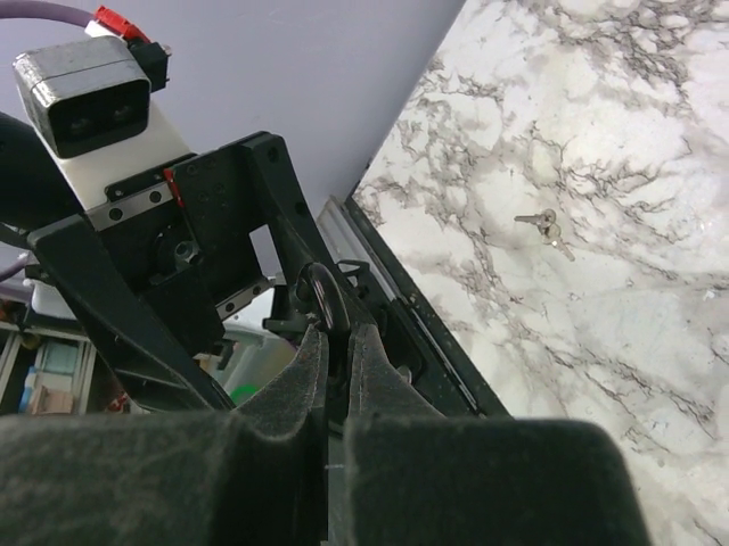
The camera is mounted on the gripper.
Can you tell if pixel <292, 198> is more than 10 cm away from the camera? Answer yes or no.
Yes.

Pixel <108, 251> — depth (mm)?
Somewhere near 209 mm.

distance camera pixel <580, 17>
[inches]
It's about 17.3 in away.

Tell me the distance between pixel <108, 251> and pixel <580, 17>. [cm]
~47.3 cm

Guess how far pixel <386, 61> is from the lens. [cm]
I'd say 66.0 cm.

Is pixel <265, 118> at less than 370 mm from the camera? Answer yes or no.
No.

